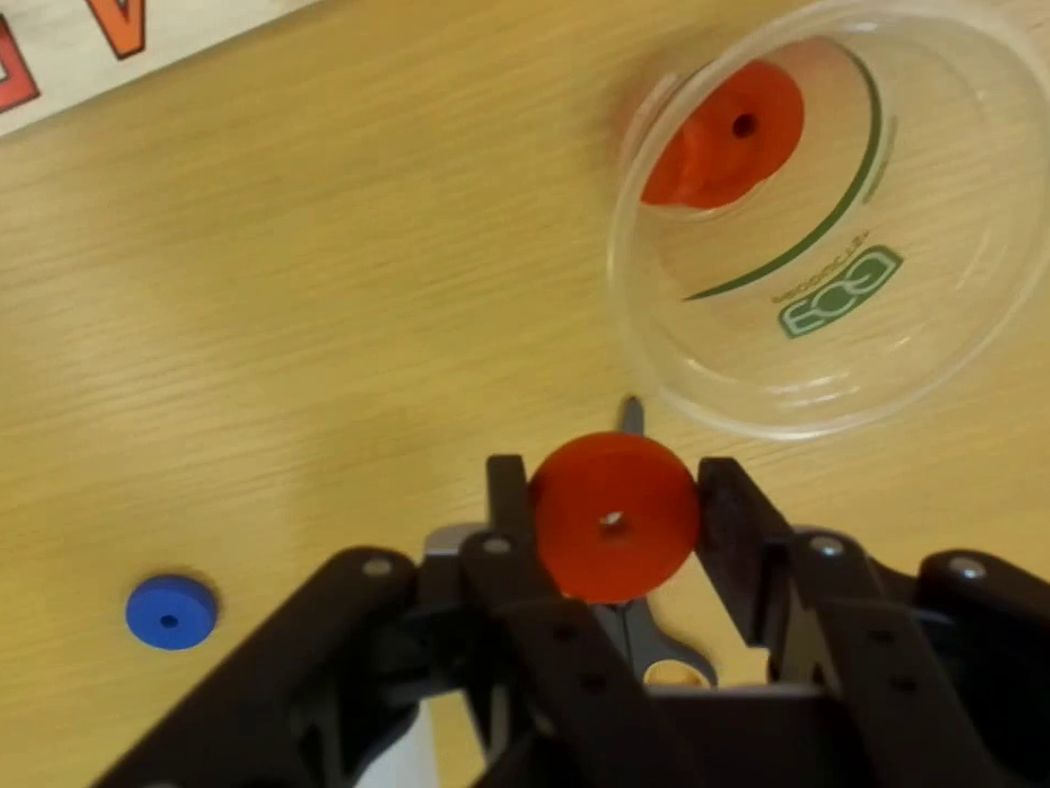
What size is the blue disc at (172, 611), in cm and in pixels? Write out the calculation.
Physical size ≈ 4.0 cm
Edge pixels: (125, 611), (220, 611)
Size in the image = 220 - 125 = 95 px
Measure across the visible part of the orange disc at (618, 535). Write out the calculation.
Physical size ≈ 3.7 cm
Edge pixels: (607, 433), (626, 602)
Size in the image = √((626 - 607)² + (602 - 433)²) = 170 px
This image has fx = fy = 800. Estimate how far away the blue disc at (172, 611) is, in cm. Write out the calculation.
Distance from the camera = focal length × physical size / size in the image = 800 × 4.0 / 95 = 33.7 cm
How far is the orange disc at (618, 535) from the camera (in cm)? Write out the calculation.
Distance from the camera = focal length × physical size / size in the image = 800 × 3.7 / 170 = 17.4 cm
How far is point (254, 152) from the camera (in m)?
0.26
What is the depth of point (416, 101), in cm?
25.3
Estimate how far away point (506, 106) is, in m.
0.26
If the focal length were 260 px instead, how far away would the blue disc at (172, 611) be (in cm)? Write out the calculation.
Distance from the camera = focal length × physical size / size in the image = 260 × 4.0 / 95 = 10.9 cm
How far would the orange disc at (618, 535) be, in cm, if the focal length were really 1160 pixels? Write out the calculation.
Distance from the camera = focal length × physical size / size in the image = 1160 × 3.7 / 170 = 25.2 cm
